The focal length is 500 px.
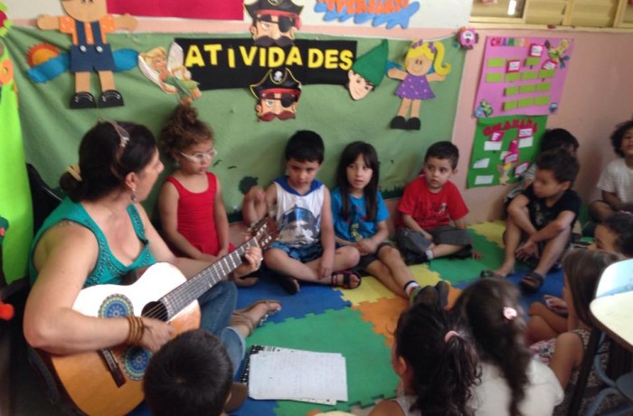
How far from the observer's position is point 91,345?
4.82 ft

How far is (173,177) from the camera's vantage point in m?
2.37

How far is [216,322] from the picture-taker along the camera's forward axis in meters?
1.99

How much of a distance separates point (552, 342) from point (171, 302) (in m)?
1.43

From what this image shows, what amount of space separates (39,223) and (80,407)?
844mm

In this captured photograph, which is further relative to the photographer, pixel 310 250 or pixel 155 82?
pixel 310 250

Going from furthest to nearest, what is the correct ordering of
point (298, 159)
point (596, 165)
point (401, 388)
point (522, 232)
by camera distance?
point (596, 165)
point (522, 232)
point (298, 159)
point (401, 388)

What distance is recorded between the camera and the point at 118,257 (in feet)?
5.51

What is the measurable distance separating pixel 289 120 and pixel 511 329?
64.4 inches

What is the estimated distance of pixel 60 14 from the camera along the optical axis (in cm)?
195

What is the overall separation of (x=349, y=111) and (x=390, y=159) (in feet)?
1.42

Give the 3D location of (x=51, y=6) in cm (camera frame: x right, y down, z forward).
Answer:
(-102, -77, 193)

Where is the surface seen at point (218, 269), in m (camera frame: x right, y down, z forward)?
(-0.39, 0.25, 2.01)

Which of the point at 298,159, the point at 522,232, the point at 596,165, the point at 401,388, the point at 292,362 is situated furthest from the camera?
the point at 596,165

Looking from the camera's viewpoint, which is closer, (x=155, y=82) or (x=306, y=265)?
(x=155, y=82)

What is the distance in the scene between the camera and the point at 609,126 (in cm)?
369

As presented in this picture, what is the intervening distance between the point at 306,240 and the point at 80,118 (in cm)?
126

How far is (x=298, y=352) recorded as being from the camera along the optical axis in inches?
82.7

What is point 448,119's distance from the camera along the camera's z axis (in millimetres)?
3080

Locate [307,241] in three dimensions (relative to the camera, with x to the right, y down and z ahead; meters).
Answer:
(-0.05, 0.18, 2.76)

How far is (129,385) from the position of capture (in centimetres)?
162

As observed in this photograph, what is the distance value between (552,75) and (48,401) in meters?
3.32

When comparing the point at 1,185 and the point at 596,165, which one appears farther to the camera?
the point at 596,165
